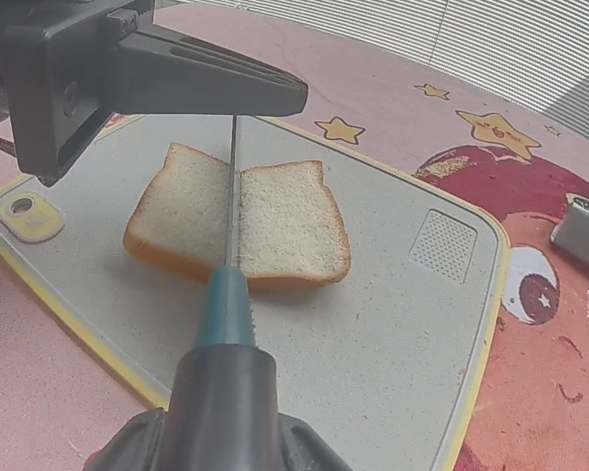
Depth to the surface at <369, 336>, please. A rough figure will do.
Close to 6 inches.

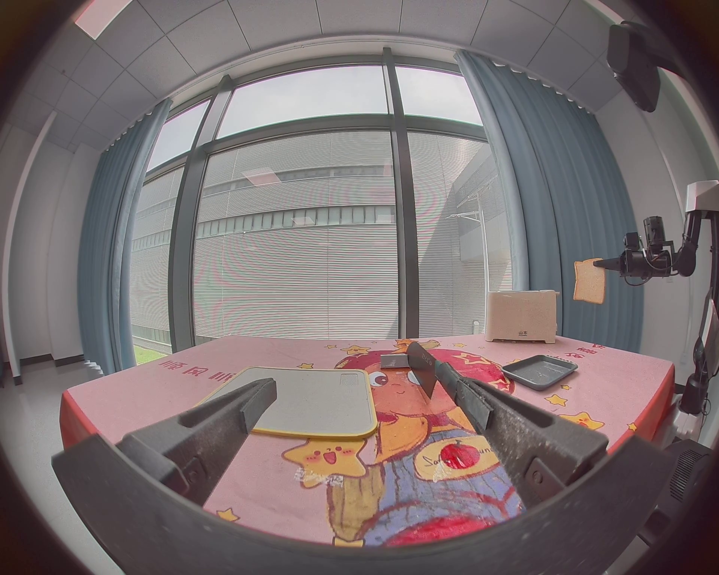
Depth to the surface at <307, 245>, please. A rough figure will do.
Close to 40 inches.

